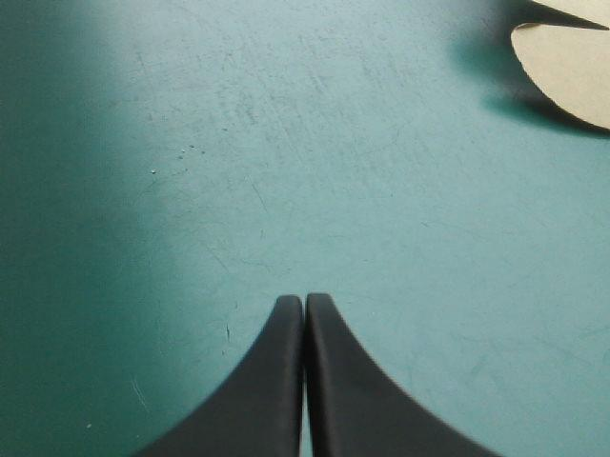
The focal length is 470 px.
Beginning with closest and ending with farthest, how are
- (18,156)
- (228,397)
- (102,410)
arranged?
(228,397) → (102,410) → (18,156)

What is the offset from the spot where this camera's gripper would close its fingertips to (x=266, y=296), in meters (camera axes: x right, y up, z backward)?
(-0.022, -0.024, -0.164)

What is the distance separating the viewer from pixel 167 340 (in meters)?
0.265

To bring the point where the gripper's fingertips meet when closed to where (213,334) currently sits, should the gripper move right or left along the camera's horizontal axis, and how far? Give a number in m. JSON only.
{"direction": "left", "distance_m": 0.052}

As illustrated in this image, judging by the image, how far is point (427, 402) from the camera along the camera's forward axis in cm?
25.5

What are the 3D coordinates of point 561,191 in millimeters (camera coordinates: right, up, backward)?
(191, 10, -349)

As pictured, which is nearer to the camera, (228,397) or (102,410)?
(228,397)

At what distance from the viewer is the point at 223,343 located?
0.873 ft

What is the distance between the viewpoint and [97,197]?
31.8 centimetres

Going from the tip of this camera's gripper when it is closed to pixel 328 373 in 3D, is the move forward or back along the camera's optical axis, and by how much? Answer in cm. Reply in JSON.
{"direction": "back", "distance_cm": 3.9}

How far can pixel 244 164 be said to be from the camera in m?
0.344

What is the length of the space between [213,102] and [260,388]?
330 millimetres

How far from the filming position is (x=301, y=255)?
302 millimetres

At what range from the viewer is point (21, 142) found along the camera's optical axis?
34.0cm

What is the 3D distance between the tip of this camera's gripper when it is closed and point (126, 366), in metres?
0.175

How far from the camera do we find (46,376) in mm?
250

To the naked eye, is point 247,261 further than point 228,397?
Yes

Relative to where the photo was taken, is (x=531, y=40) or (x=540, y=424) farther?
(x=531, y=40)

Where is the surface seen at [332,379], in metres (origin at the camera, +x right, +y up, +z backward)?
(0.005, -0.029, -0.079)

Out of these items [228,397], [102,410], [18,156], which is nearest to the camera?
[228,397]

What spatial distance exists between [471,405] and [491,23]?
1.217 feet

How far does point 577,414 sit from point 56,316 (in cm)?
29.2

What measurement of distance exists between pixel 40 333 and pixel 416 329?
21.2cm

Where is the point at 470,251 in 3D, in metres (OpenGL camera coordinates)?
(0.112, -0.031, -0.313)

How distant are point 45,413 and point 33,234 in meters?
0.111

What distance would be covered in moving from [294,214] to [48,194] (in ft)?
0.537

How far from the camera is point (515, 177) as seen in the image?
35.4cm
